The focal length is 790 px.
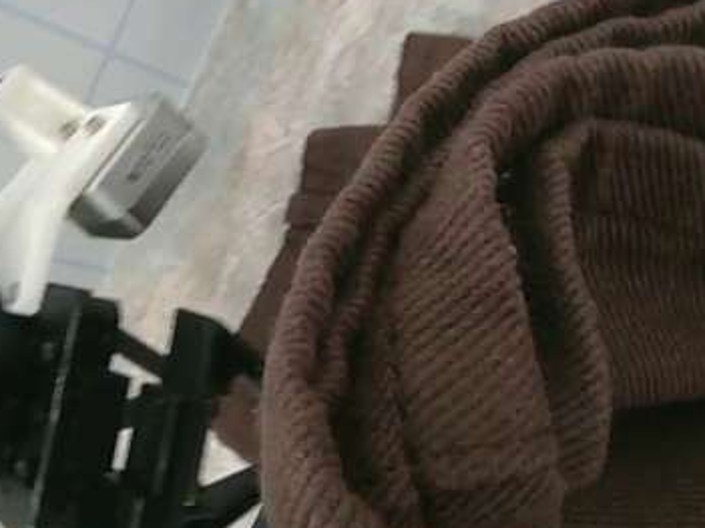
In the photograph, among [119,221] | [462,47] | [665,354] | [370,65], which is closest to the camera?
[665,354]

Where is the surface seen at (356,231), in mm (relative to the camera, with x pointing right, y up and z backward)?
(0, 4, -91)

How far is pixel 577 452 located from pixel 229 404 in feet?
0.790

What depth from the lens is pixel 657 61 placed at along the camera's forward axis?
103 millimetres

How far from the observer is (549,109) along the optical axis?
98mm

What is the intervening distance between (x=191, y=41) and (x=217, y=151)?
120 mm

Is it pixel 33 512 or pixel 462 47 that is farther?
pixel 462 47

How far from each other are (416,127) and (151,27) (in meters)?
0.429

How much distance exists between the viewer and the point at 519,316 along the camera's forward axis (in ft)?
0.280

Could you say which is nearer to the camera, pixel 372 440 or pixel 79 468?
pixel 372 440

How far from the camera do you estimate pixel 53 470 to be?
199mm

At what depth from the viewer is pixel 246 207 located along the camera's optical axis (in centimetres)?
39.8

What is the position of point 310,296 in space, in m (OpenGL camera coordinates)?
(-0.005, -0.003, -0.088)

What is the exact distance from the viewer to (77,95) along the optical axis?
1.539 ft

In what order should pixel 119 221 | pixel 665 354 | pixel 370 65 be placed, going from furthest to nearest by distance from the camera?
pixel 370 65
pixel 119 221
pixel 665 354

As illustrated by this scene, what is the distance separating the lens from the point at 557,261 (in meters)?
0.092

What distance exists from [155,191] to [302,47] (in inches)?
7.11

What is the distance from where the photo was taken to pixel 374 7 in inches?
14.57

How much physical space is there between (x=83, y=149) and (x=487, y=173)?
0.572 feet

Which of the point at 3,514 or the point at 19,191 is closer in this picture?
the point at 3,514

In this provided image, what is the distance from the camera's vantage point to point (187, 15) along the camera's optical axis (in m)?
0.494

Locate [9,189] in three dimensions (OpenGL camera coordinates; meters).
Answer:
(-0.114, 0.025, -0.256)

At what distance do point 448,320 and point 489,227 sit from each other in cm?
1.1
